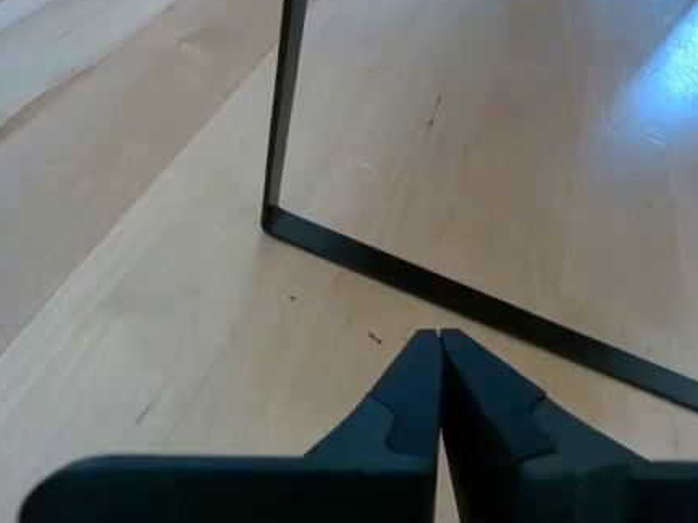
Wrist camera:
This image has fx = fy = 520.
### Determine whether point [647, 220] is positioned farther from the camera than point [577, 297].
yes

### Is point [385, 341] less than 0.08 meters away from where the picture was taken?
no

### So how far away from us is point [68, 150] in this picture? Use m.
0.177

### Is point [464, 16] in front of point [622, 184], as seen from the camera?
no

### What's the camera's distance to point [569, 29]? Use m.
0.293

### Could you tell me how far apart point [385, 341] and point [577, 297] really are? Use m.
0.077

